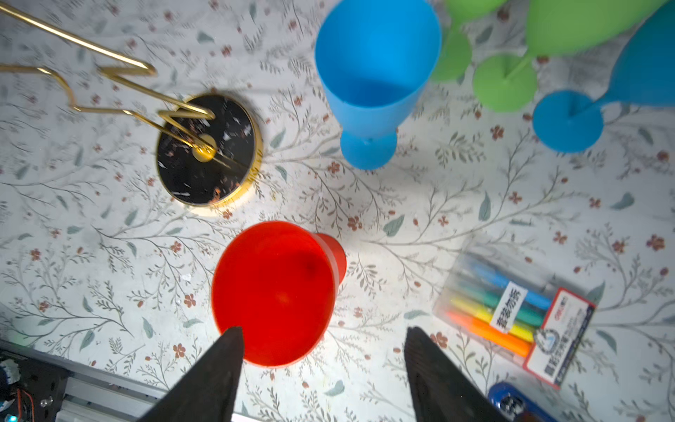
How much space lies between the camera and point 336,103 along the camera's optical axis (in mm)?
168

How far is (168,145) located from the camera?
1.111 ft

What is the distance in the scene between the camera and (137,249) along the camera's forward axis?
0.351 metres

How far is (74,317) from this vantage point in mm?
354

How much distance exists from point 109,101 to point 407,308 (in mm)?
541

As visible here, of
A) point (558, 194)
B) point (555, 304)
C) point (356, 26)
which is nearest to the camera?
point (356, 26)

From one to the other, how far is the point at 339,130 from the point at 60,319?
1.621 ft

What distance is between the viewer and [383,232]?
30.4cm

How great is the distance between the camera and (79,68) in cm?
40.3

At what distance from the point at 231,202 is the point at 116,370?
0.276 m

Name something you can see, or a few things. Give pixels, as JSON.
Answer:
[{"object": "red wine glass", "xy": [273, 292]}]

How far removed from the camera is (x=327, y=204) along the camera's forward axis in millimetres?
318

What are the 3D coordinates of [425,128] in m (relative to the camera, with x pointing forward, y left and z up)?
(0.311, -0.133, 0.095)

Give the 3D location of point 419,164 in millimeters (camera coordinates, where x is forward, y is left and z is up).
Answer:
(307, -123, 51)

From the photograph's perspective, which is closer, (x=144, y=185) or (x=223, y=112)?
(x=223, y=112)

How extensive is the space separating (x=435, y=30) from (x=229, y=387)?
0.697 feet

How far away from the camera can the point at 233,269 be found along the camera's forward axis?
0.575 ft

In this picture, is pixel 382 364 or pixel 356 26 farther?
pixel 382 364
